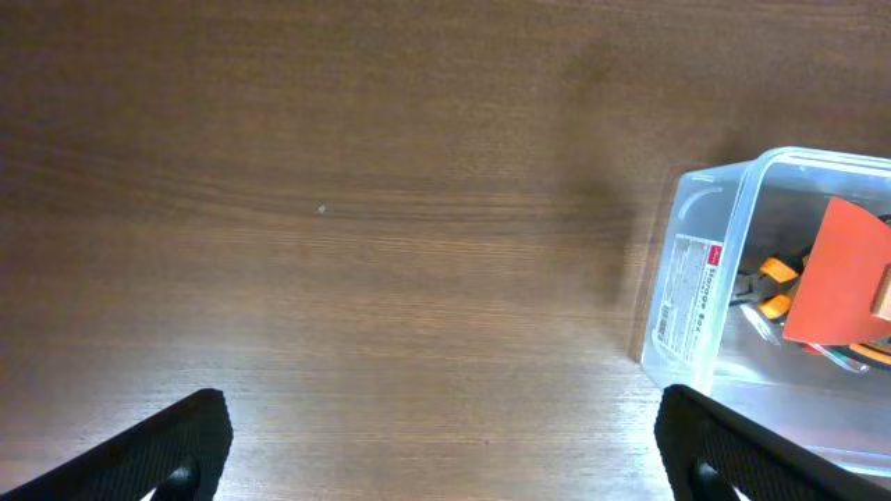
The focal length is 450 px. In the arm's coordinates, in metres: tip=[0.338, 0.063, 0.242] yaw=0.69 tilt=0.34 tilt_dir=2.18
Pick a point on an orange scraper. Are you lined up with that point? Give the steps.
Orange scraper: pixel (842, 297)
Going straight down, the gripper lands at: (437, 255)
Offset right in the image ≈ 0.270 m
Offset up in the image ≈ -0.018 m
Image right, in the arm's axes = (cos(yaw), sin(yaw)) = (cos(0.69), sin(0.69)) = (0.771, 0.637)
Image up, in the arm's axes = (-sin(yaw), cos(yaw)) = (-0.637, 0.771)
Move = offset right × image right + offset up × image up = 0.270 × (0.771, 0.637) + (-0.018) × (-0.637, 0.771) = (0.220, 0.158) m
Goal = tip + move = (0.338, 0.063) + (0.220, 0.158) = (0.558, 0.221) m
Distance to move = √(0.220² + 0.158²) = 0.271 m
Lined up (within 0.02 m)? 0.271 ≥ 0.02, so no
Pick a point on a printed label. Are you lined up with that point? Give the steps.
Printed label: pixel (694, 259)
Going straight down, the gripper lands at: (437, 255)
Offset right in the image ≈ 0.168 m
Offset up in the image ≈ 0.007 m
Image right, in the arm's axes = (cos(yaw), sin(yaw)) = (cos(0.69), sin(0.69)) = (0.771, 0.637)
Image up, in the arm's axes = (-sin(yaw), cos(yaw)) = (-0.637, 0.771)
Move = offset right × image right + offset up × image up = 0.168 × (0.771, 0.637) + 0.007 × (-0.637, 0.771) = (0.125, 0.112) m
Goal = tip + move = (0.338, 0.063) + (0.125, 0.112) = (0.463, 0.175) m
Distance to move = √(0.125² + 0.112²) = 0.168 m
Lined up (within 0.02 m)? 0.168 ≥ 0.02, so no
